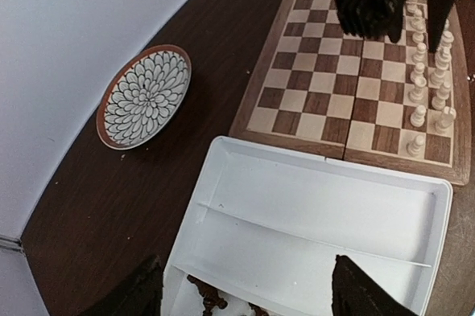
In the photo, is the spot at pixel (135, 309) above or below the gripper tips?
below
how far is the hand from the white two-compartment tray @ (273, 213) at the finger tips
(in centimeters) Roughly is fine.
21 cm
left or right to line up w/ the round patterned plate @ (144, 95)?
left
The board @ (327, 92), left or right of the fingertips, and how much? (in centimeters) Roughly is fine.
right 9 cm
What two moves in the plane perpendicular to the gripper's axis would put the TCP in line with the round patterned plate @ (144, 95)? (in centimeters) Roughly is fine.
left 19 cm, down 4 cm
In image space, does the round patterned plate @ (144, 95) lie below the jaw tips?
no
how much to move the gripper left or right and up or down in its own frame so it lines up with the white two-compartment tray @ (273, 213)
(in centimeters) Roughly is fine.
right 3 cm, down 12 cm
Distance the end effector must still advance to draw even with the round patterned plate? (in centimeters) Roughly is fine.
38 cm
